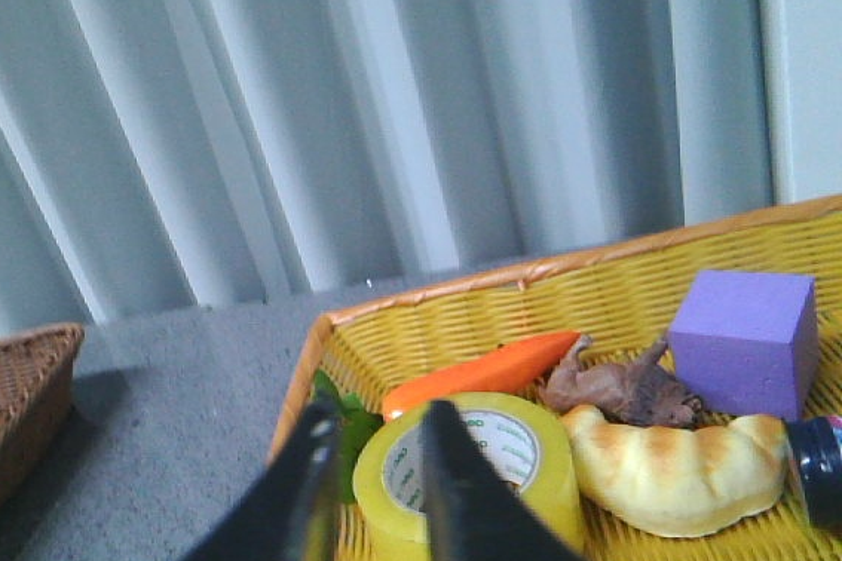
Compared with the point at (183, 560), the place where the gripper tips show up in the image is higher.
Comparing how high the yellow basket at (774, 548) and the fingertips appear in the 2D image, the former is lower.
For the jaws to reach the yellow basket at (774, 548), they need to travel 18.0 cm right, 16.6 cm down and 15.8 cm forward.
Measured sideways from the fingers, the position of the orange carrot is 9.0 cm right.
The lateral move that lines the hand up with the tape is 8.0 cm right.
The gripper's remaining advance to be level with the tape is 21.8 cm.
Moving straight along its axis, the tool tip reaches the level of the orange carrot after 30.4 cm.
